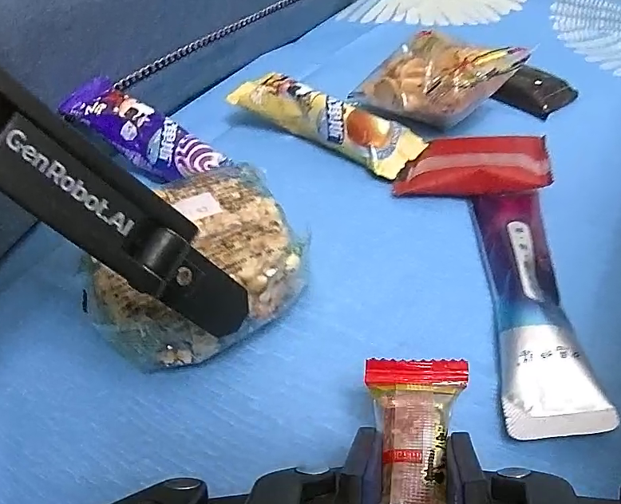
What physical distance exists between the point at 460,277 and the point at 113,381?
154mm

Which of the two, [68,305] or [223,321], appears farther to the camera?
[68,305]

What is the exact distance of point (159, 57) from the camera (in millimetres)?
375

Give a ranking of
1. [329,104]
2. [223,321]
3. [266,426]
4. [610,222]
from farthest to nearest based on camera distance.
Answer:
1. [329,104]
2. [610,222]
3. [266,426]
4. [223,321]

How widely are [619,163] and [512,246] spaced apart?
0.443 feet

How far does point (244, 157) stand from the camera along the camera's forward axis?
0.344 metres

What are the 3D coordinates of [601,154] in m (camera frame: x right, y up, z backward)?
(0.179, 0.065, -0.337)

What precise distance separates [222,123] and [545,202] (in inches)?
8.10

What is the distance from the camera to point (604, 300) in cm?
24.4

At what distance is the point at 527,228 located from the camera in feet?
0.867

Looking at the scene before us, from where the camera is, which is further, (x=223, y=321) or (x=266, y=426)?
(x=266, y=426)

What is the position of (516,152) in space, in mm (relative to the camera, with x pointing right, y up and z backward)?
(107, 54, -299)

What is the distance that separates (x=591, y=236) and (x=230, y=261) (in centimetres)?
18.3

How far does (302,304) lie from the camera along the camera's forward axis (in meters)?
0.251

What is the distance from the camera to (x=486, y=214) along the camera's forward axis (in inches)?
11.07

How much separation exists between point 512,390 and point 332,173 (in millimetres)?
167

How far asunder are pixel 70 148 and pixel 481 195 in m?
0.225

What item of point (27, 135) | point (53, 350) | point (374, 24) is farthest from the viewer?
point (374, 24)

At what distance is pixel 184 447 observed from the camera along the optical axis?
19.9 centimetres

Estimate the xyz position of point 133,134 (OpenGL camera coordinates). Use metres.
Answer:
(-0.098, 0.064, -0.312)

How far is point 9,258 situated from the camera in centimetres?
28.5

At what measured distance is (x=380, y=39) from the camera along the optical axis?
0.473 meters

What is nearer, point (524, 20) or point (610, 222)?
point (610, 222)
